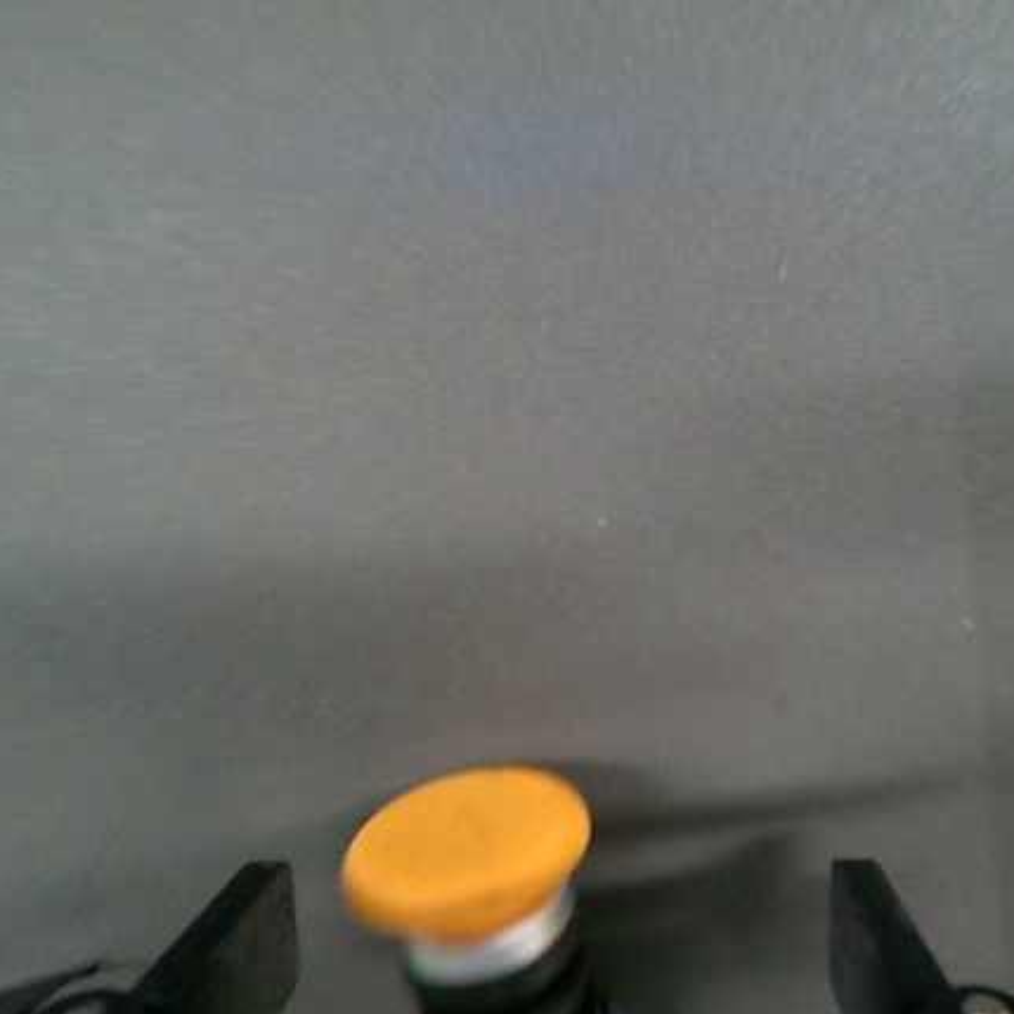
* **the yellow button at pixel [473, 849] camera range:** 14.5 cm
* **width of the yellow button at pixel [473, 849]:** 4.0 cm
